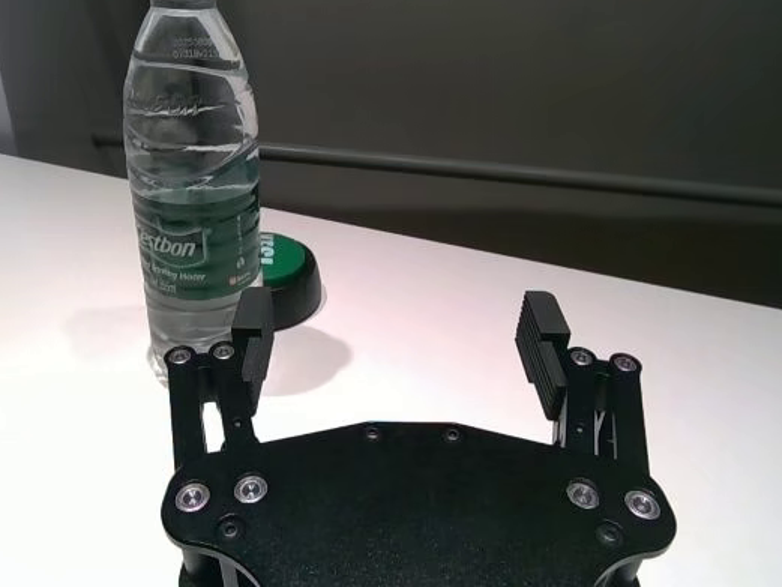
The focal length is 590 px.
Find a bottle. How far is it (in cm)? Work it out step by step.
Position in the image: (189, 99)
Edges: (128, 162), (256, 152)
Size in pixels = sqrt((256 - 128)^2 + (162 - 152)^2) = 128 px
Real size: about 5.6 cm
Depth = focal length * real size / size in pixels = 590 * 5.6 / 128 = 25.8 cm
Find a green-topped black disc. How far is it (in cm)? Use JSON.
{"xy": [288, 264], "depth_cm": 38.8}
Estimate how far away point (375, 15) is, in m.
0.839
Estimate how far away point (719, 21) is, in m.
0.780
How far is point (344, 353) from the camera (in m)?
0.364
